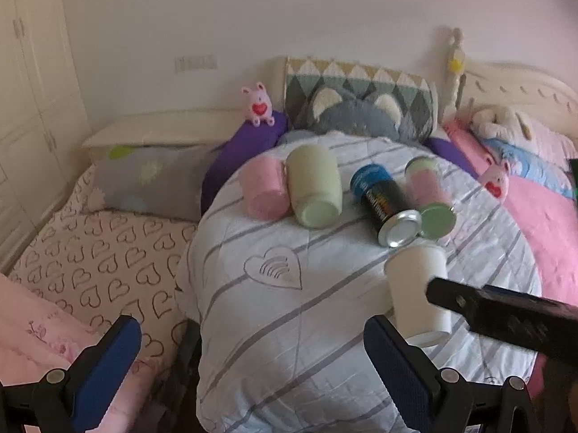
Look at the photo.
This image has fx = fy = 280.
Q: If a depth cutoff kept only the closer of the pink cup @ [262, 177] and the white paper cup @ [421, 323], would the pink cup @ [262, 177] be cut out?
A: Yes.
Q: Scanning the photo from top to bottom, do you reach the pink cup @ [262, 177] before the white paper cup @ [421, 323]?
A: Yes.
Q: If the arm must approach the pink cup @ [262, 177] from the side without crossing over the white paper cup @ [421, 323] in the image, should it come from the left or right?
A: Left.
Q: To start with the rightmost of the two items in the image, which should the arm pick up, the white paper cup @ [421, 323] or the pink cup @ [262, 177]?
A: The white paper cup.
